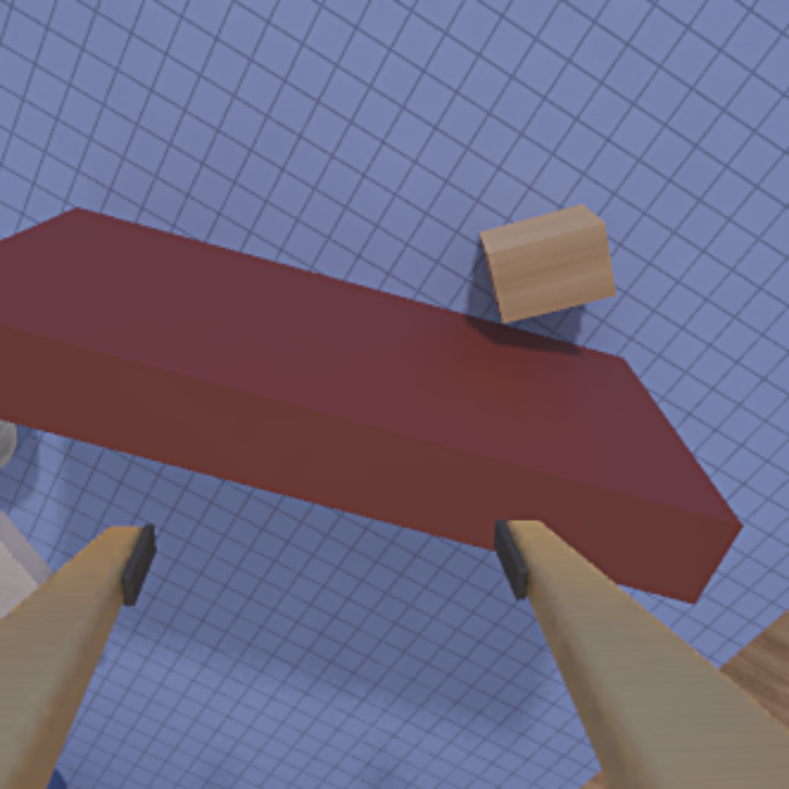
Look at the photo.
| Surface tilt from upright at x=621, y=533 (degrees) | 90 |
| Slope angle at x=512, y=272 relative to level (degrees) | 0 |
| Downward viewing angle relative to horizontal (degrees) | 65 |
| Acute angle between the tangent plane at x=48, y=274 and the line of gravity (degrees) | 0 |
